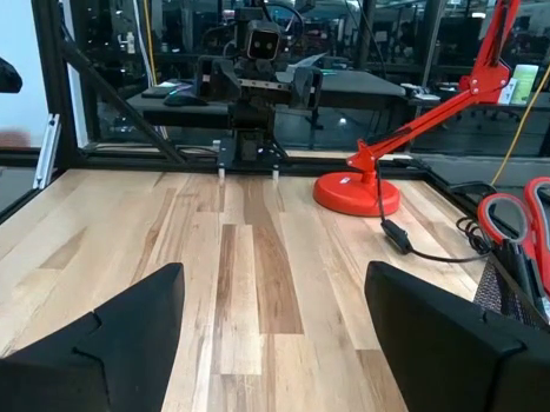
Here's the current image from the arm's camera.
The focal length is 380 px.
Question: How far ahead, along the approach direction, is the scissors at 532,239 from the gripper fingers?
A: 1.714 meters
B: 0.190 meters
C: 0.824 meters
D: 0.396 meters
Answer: B

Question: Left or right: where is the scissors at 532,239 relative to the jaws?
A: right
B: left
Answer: A

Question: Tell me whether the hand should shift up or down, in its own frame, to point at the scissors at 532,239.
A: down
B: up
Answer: A

